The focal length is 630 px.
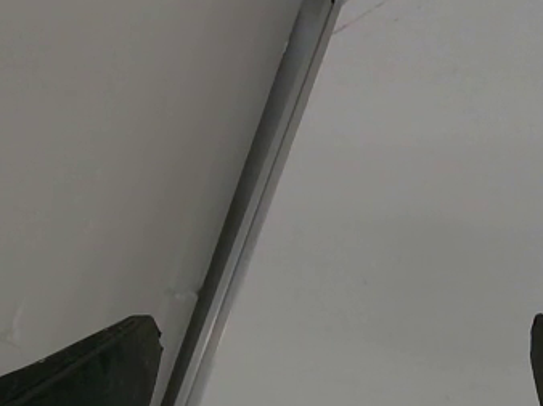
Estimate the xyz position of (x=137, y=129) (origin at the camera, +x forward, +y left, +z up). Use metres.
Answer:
(0.512, 0.102, 0.056)

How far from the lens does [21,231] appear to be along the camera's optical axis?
43.3 centimetres

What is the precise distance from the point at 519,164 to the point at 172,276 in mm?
299

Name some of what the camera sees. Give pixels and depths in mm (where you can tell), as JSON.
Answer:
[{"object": "metal rail", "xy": [248, 203]}, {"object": "white side wall", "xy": [39, 106], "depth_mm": 442}]

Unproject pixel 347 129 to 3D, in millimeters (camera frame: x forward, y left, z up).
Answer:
(495, -60, 57)

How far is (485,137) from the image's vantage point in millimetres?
424

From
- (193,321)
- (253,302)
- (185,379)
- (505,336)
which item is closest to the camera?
(505,336)

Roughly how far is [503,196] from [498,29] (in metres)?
0.144

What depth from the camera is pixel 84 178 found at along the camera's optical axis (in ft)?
1.548

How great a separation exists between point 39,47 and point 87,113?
0.175 ft

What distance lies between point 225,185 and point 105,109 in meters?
0.147

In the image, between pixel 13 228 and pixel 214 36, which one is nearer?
pixel 13 228

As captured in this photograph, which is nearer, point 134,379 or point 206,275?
point 134,379

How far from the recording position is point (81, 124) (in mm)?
469

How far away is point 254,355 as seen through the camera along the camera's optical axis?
0.438 metres

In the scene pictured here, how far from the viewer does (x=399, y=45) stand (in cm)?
50.9

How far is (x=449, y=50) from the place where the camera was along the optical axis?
47.8 centimetres

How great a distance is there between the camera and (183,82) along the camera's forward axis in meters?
0.554
